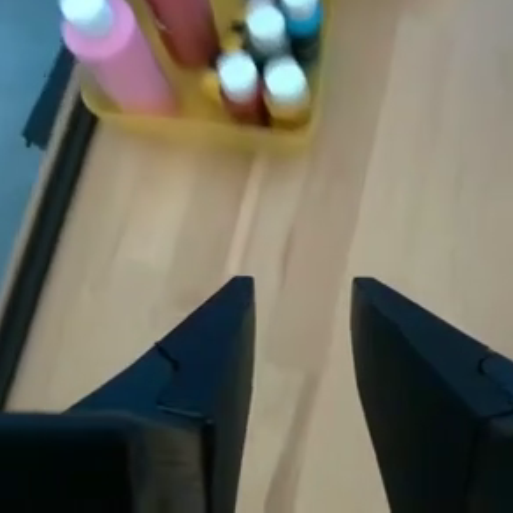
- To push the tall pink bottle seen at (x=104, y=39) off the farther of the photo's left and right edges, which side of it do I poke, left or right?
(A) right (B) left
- (B) left
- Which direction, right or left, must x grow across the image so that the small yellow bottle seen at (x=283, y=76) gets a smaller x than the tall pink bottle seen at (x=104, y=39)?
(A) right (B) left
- (B) left
